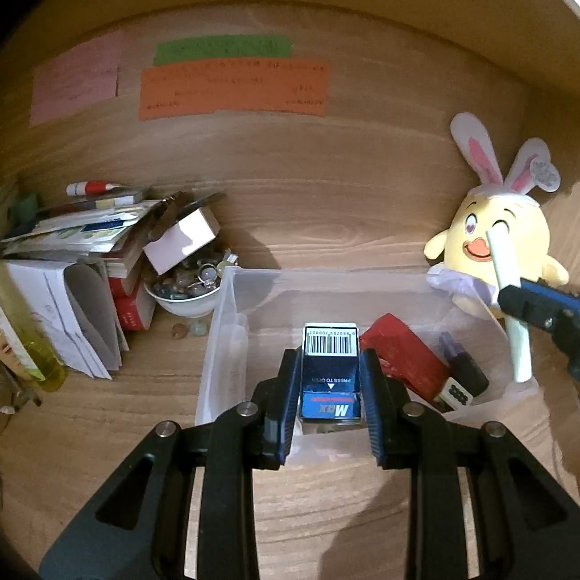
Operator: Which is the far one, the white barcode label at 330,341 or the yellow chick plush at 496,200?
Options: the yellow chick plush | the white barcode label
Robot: the yellow chick plush
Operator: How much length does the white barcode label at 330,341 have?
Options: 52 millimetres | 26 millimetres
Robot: 26 millimetres
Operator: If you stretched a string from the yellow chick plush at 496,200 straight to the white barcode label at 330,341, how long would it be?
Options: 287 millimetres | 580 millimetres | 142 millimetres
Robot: 287 millimetres
